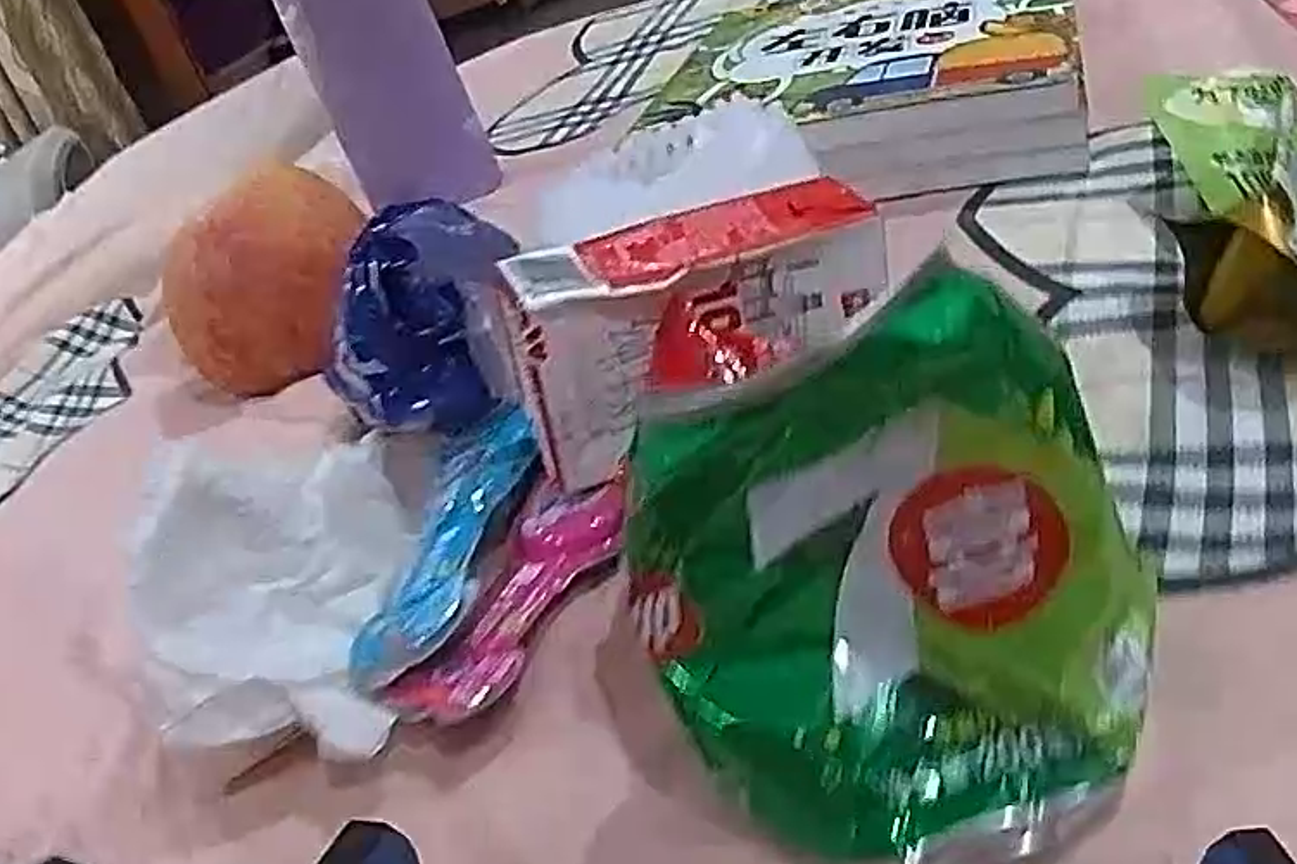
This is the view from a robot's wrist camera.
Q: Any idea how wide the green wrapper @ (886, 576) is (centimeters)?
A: From the image, the width of the green wrapper @ (886, 576) is estimated at 7.2 centimeters.
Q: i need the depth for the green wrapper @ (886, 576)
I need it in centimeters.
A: The green wrapper @ (886, 576) lies at roughly 15.2 centimeters from the camera.
